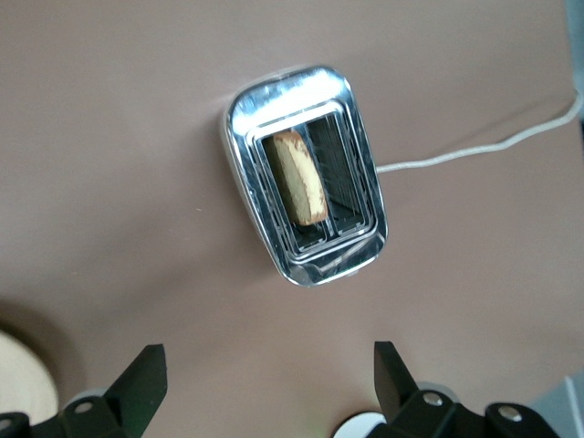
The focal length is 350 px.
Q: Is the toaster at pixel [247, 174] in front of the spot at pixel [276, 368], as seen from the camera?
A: yes
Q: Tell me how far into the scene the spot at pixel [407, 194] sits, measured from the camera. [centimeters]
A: 63.6cm from the camera.
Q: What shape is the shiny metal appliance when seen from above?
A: A rounded rectangle
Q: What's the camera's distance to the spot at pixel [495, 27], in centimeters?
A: 60.6cm from the camera.
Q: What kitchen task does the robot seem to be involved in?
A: Making toast
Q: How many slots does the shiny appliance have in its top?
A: It has two slots.
